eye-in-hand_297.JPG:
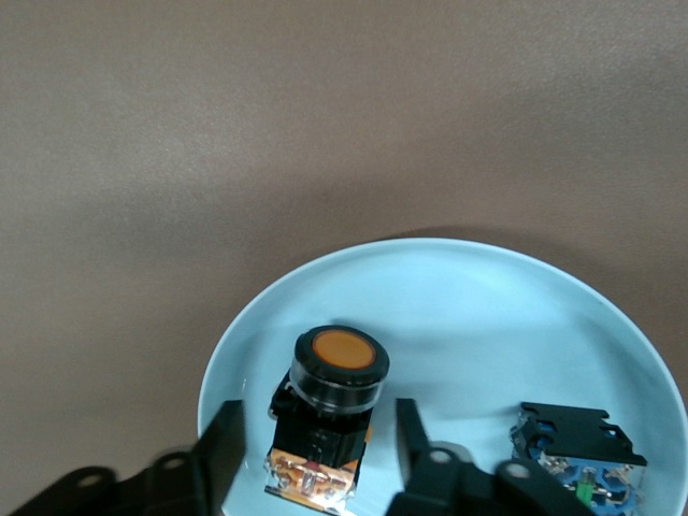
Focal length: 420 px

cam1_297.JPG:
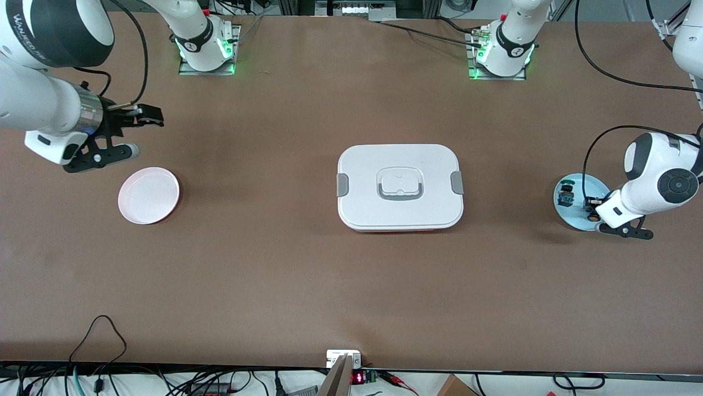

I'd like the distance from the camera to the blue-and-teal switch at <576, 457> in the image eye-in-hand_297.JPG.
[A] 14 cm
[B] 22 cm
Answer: [A]
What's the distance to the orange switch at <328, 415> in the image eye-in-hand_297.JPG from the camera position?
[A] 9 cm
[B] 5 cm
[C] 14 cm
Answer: [C]
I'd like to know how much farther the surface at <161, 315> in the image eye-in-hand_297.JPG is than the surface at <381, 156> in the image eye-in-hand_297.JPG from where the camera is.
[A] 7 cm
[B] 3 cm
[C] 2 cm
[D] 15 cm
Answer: [B]
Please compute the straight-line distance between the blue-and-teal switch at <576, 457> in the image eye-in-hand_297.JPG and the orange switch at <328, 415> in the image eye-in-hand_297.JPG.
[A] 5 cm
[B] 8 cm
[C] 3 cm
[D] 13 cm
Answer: [B]
